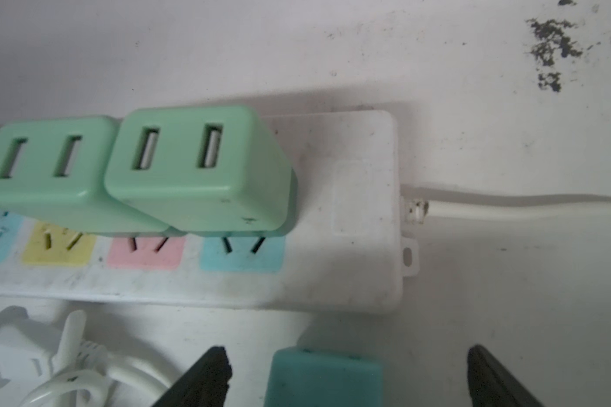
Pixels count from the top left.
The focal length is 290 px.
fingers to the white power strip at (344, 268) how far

2.7 cm from the fingertips.

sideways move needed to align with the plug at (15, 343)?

Just about 13.4 cm to the left.

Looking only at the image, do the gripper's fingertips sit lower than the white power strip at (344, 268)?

Yes.

